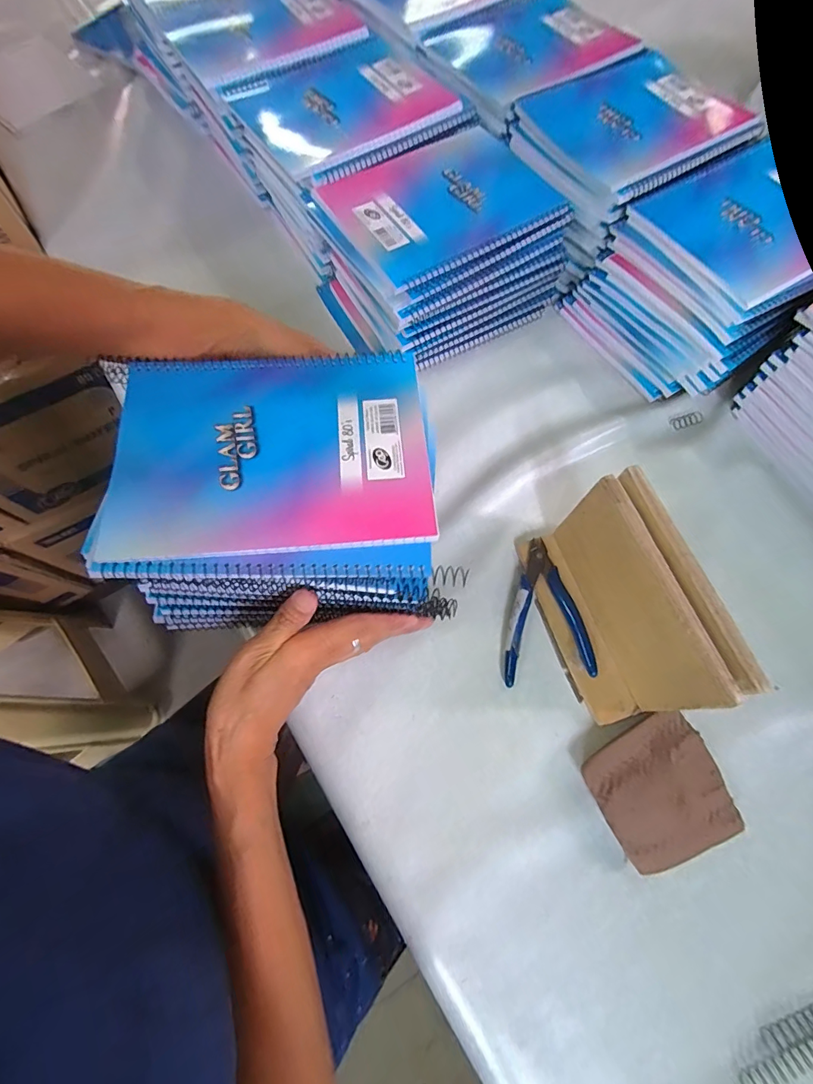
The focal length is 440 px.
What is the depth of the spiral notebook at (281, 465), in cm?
28.3
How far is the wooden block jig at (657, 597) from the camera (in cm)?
32.5
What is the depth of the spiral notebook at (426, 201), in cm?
41.7
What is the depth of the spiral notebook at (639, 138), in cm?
44.1
